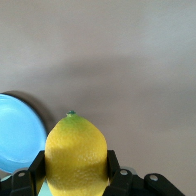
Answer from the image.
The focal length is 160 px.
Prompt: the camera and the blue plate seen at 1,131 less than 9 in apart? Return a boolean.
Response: false

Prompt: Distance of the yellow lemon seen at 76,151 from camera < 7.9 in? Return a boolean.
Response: true

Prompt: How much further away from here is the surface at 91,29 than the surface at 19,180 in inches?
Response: around 6.6 in

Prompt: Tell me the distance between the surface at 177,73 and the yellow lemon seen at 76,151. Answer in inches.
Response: around 8.7 in

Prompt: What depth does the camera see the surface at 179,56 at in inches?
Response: around 10.2 in

